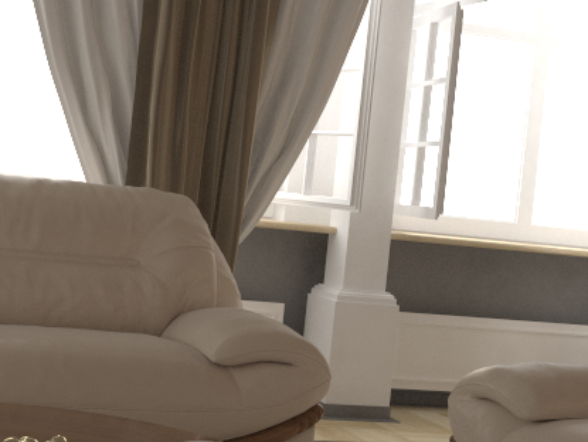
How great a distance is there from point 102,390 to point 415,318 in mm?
2795

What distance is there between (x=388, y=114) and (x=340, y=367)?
1.10 meters

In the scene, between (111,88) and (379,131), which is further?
(379,131)

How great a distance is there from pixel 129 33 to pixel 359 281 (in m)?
1.53

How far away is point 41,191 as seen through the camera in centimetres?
387

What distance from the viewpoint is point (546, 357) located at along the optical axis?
6.09 m

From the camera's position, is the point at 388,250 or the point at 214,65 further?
the point at 388,250

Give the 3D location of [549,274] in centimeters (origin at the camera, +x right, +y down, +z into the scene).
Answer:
(122, 25, 621)

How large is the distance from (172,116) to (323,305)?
1261 mm

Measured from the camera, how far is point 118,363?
3.28 meters

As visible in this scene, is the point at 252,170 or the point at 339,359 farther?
the point at 339,359

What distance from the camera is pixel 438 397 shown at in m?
6.02

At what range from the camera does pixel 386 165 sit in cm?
544

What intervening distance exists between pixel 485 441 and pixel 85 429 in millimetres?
1038

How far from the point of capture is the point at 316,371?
3.47m

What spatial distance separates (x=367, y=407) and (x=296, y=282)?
0.67 m

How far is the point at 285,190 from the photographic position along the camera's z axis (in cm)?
568

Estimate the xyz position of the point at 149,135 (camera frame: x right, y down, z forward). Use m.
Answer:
(-0.53, -0.31, 4.54)

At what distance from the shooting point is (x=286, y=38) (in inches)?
192

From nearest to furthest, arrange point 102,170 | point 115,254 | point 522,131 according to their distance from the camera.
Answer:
point 115,254 → point 102,170 → point 522,131

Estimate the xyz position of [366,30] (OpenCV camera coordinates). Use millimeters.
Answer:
(293, -782, 5187)

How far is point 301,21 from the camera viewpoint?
4904 millimetres

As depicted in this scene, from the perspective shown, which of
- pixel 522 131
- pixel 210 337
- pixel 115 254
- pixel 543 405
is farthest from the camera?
pixel 522 131
